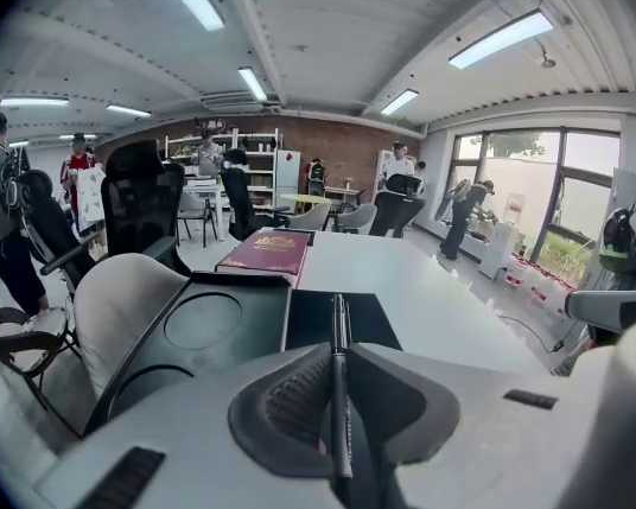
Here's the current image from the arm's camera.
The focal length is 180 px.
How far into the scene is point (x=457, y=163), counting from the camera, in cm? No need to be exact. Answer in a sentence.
Measured from the camera, point (x=457, y=163) is 309 centimetres away.
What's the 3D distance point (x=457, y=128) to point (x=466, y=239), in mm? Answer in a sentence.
Going straight from point (x=457, y=128) to point (x=466, y=239) covers 2457 millimetres.
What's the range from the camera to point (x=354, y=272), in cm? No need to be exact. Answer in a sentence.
Point (x=354, y=272) appears at a camera distance of 42 centimetres.
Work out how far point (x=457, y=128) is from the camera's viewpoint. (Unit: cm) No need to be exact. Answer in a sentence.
Seen from the camera, point (x=457, y=128) lies at a depth of 268 centimetres.
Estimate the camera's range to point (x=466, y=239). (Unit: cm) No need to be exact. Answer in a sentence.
In this image, the depth of point (x=466, y=239) is roughly 262 centimetres.
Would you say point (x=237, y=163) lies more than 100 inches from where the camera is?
No
